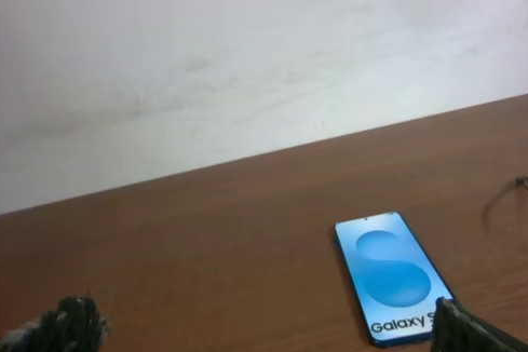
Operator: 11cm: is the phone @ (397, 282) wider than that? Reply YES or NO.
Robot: NO
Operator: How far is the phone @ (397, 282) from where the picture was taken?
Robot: Close to 308mm.
